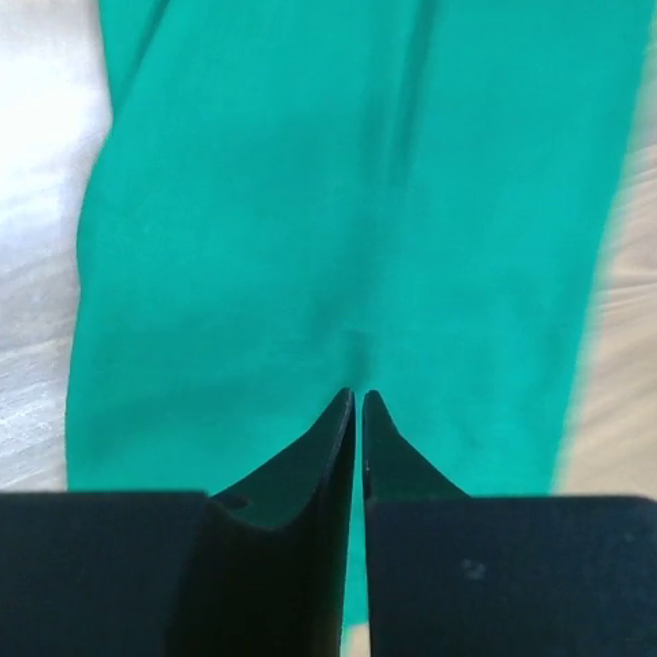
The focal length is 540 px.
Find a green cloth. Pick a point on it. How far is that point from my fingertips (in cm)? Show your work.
Where the fingertips would meet: at (357, 402), depth ~ 14.9 cm
Green cloth: at (346, 192), depth ~ 18.6 cm
Forward = object depth - fingertip depth = 18.6 - 14.9 = 3.7 cm
Right of the fingertips ~ -0.5 cm
Down from the fingertips ~ -6.8 cm
Total distance = sqrt(forward**2 + right**2 + down**2) = sqrt(3.7**2 + (-0.5)**2 + (-6.8)**2) = 7.8 cm
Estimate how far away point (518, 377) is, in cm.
23.8
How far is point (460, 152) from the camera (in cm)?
19.8
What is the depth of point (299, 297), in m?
0.191
